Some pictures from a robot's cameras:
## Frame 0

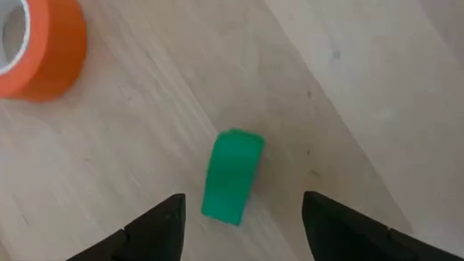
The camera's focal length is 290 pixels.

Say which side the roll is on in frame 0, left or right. left
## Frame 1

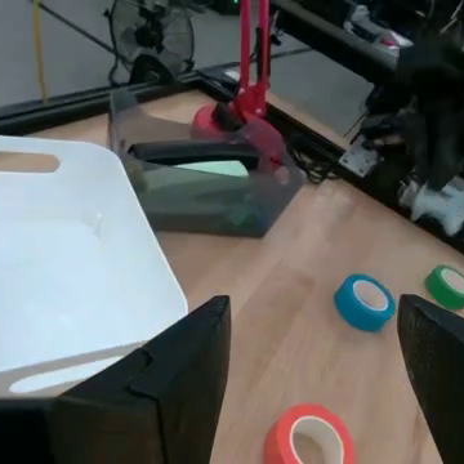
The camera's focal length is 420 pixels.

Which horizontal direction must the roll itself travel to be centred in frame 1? left
